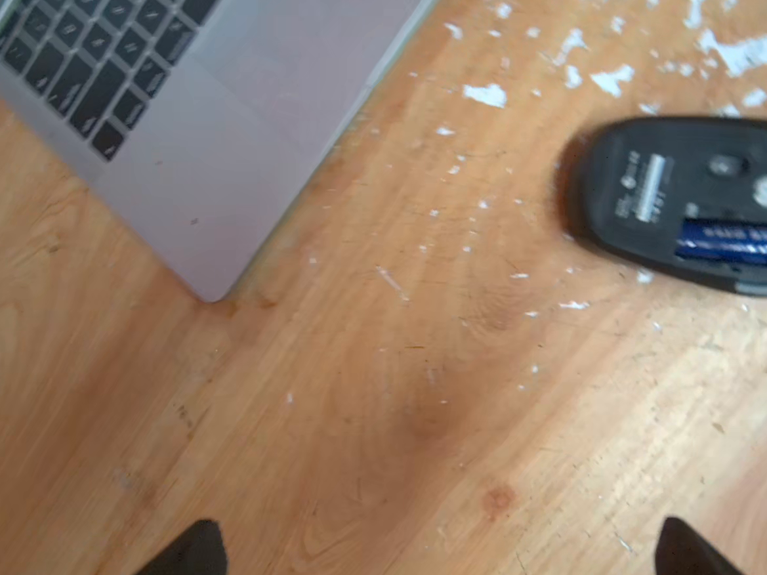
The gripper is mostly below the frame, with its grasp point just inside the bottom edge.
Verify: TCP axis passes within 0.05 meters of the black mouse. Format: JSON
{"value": false}

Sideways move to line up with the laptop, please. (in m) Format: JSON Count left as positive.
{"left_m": 0.100}

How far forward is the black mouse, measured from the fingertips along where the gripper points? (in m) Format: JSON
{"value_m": 0.095}

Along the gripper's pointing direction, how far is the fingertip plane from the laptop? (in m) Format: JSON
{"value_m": 0.168}

